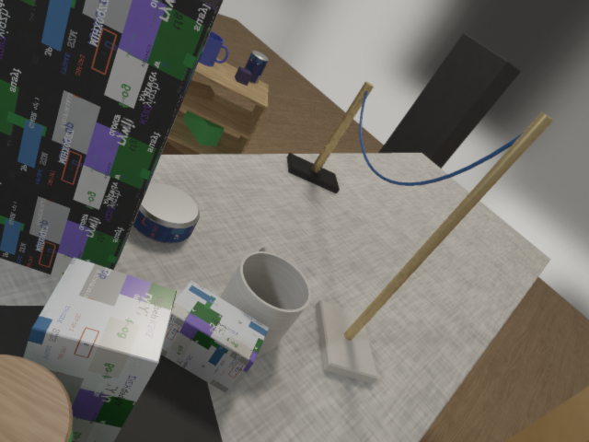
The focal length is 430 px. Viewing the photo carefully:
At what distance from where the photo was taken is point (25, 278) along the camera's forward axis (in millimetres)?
407

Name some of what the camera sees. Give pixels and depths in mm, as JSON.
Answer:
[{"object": "box", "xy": [212, 338], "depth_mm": 390}, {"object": "can", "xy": [167, 215], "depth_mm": 524}, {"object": "mug", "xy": [272, 289], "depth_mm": 525}]

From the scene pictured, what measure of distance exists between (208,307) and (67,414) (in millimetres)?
188

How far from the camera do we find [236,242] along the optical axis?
611 millimetres

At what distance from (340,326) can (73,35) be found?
0.43 m

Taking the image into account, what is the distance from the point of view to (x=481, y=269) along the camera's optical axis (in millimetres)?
992

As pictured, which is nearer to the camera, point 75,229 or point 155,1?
point 155,1

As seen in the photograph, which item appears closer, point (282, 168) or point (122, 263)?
point (122, 263)

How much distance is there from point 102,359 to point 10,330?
0.518ft

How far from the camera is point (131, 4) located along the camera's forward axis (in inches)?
11.33

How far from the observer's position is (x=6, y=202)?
1.226ft

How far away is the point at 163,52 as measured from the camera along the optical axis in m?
0.31

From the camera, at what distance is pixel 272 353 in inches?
19.24

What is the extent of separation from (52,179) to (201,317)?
176 millimetres

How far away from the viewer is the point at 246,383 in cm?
44.0

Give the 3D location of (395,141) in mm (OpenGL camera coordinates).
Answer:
(449, 355, -1907)

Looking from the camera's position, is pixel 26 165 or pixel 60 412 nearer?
pixel 60 412

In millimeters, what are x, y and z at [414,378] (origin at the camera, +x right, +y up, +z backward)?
(162, -213, -578)
